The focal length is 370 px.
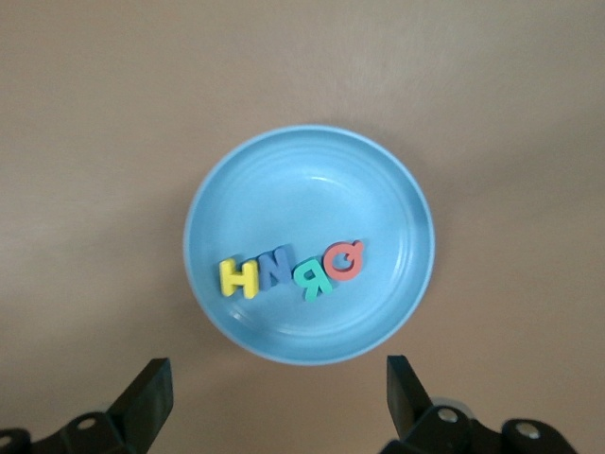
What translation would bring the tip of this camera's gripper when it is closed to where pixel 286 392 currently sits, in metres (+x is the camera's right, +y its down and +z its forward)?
(-0.006, 0.099, 0.188)

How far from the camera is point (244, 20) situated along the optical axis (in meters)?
0.276

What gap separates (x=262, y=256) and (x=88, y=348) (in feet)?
0.636

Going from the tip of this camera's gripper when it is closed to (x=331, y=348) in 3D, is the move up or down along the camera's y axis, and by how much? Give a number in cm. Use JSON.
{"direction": "down", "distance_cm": 4.5}

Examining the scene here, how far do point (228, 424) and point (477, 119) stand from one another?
361mm

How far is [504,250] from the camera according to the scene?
31.6 centimetres

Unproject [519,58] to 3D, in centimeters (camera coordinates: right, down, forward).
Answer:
(16.6, -13.2, 28.0)

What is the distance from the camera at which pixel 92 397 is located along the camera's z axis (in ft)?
1.165

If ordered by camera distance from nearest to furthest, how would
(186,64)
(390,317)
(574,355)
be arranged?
(186,64) → (390,317) → (574,355)

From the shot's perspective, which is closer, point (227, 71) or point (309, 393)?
point (227, 71)

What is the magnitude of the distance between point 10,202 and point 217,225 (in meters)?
0.181

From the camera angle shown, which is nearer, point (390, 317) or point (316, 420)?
point (390, 317)

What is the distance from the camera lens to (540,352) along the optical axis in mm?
339

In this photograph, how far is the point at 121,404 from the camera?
0.375 ft

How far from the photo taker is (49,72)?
0.936 feet

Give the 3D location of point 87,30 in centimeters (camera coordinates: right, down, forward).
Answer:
(-16.7, -15.2, 27.8)

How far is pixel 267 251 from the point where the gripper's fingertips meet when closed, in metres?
0.155

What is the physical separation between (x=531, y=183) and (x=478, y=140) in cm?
6.0

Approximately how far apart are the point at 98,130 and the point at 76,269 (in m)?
0.125

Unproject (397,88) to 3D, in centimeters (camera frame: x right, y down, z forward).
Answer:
(7.3, -11.0, 28.6)

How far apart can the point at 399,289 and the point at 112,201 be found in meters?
0.256

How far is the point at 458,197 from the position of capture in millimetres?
306

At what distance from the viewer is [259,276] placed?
0.313 metres

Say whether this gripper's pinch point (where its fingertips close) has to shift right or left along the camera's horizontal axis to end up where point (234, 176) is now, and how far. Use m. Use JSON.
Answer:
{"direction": "left", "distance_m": 0.044}

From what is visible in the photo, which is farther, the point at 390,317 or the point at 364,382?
the point at 364,382

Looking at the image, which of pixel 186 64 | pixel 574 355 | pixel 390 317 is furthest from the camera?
pixel 574 355

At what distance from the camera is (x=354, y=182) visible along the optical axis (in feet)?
0.972
